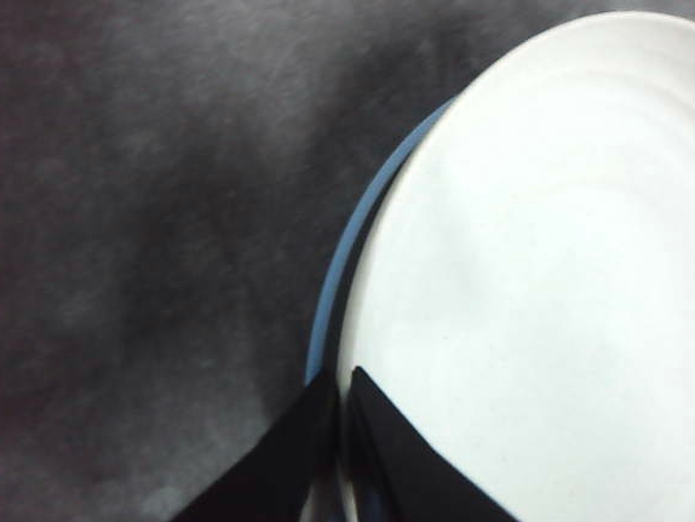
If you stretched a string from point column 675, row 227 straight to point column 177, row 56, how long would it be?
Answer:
Around 176 millimetres, point to point.
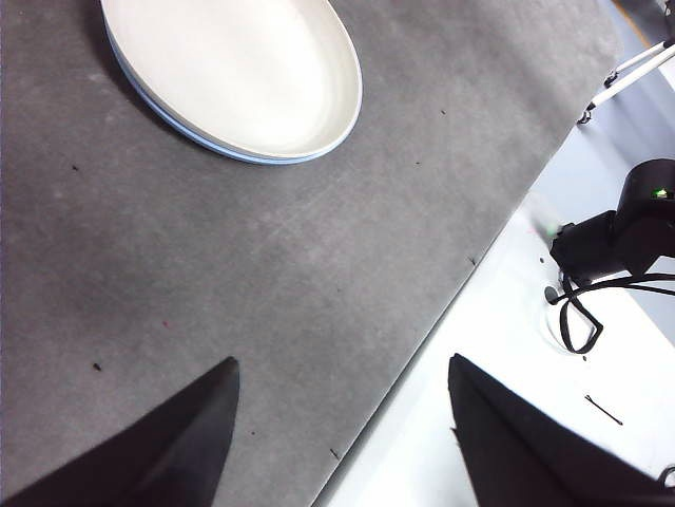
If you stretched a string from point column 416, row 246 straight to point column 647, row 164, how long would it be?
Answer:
Around 269 millimetres, point to point.
